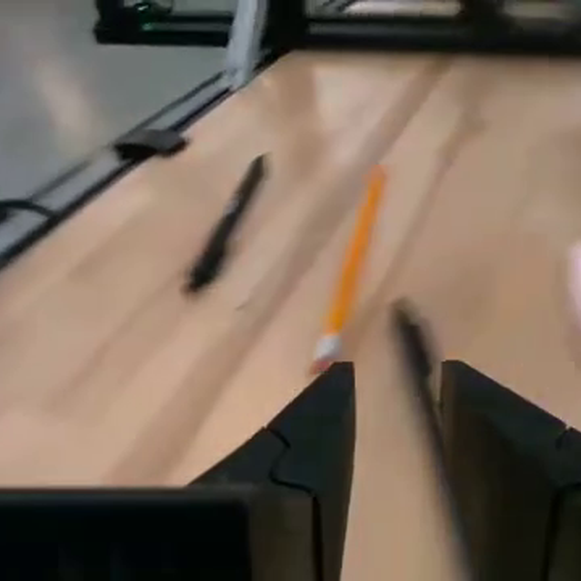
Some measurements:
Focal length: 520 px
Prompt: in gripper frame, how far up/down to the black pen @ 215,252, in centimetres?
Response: 2.7 cm down

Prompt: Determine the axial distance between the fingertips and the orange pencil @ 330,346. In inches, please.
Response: 4.7 in

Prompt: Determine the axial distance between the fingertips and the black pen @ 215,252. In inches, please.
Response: 7.5 in

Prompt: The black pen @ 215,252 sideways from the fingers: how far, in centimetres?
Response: 8.5 cm left

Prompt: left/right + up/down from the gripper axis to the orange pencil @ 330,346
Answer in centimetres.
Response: 1.7 cm left; 5.1 cm down

